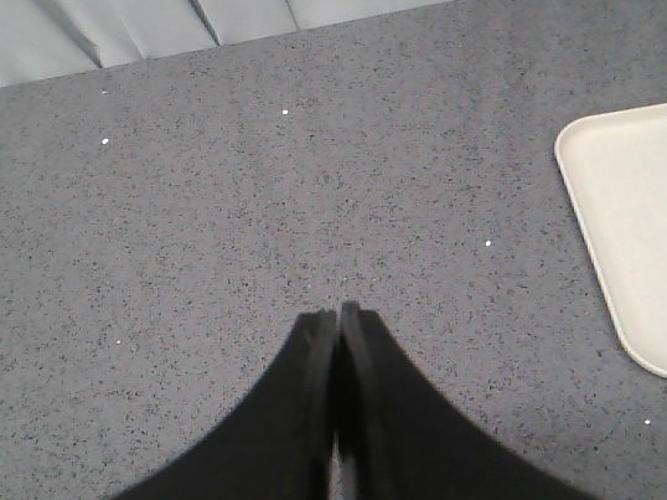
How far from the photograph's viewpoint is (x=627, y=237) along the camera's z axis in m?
0.44

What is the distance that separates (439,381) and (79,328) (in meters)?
0.29

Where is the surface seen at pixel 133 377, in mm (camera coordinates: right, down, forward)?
(-150, 95, 465)

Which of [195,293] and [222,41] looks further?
[222,41]

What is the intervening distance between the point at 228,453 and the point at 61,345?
47.2 centimetres

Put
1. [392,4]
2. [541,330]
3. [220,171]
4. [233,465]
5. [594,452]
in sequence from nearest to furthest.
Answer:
[233,465] → [594,452] → [541,330] → [220,171] → [392,4]

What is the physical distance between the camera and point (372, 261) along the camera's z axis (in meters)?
0.47

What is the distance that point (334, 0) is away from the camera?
622 mm

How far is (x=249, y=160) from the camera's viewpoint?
557 mm

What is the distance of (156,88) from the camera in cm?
63.9

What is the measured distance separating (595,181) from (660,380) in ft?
0.51

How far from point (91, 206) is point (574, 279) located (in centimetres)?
42.2

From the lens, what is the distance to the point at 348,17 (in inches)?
25.11

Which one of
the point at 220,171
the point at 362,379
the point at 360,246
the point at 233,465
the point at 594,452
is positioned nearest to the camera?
the point at 233,465

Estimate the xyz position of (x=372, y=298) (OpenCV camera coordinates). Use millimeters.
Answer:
(29, 36, 457)

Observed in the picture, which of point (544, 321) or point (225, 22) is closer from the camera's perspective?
point (544, 321)

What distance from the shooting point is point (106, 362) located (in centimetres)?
47.6

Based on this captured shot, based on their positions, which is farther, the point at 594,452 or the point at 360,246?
the point at 360,246

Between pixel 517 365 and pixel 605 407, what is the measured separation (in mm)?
56

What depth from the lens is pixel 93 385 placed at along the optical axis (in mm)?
468

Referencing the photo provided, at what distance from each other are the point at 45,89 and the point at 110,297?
308 mm

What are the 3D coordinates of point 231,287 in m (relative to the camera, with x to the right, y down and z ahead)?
(-0.082, 0.029, 0.488)

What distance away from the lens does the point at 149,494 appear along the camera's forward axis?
0.06 meters
